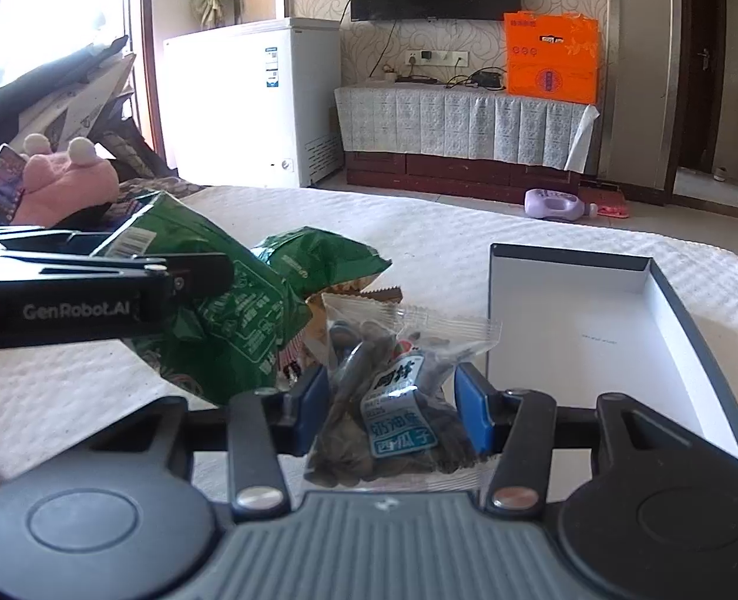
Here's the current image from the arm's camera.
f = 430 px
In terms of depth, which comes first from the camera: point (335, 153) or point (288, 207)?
Point (288, 207)
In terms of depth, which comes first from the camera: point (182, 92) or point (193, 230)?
Point (193, 230)
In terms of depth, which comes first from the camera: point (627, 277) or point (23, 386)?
Point (23, 386)
